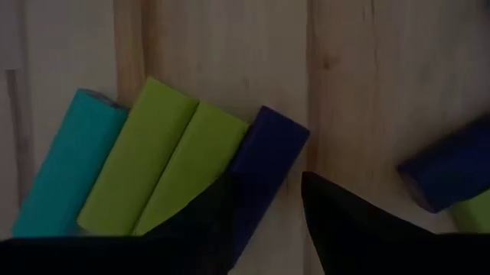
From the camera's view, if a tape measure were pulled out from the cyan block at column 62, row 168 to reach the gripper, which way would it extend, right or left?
right
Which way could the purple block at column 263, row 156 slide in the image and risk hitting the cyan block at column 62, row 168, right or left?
left
